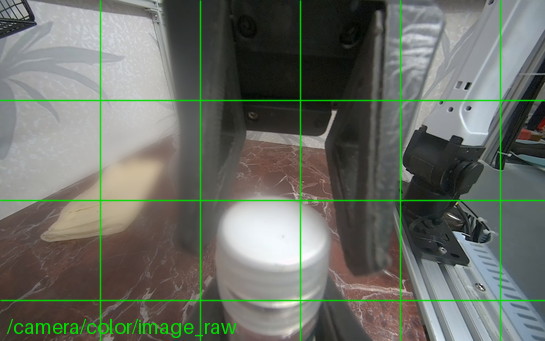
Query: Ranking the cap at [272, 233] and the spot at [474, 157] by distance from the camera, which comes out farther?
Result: The spot at [474, 157] sits farther back.
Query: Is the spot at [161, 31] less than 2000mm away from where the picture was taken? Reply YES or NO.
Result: YES
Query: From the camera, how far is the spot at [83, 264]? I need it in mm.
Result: Approximately 286mm.
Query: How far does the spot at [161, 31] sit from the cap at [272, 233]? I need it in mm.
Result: My estimate is 838mm.
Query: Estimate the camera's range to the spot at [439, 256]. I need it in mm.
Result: It's roughly 287mm from the lens.
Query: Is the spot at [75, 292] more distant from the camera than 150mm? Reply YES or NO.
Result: YES
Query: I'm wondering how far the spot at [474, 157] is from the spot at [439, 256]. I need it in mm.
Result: Around 143mm, point to point.
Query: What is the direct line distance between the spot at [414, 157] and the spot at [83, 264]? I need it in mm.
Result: roughly 536mm
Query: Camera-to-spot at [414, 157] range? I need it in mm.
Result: It's roughly 310mm from the lens.
